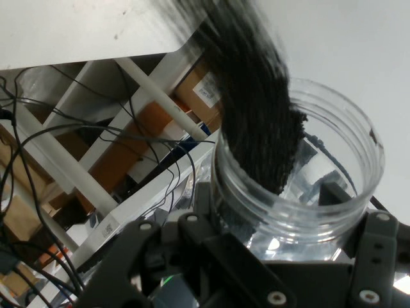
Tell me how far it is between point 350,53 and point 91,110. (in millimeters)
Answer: 1049 millimeters
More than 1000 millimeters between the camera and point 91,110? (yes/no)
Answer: yes
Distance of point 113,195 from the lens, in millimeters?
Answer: 1492 millimeters
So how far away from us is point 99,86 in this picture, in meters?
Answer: 1.498 meters
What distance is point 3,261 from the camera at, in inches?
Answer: 19.6 inches
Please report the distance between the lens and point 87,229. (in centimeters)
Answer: 178.8 centimeters
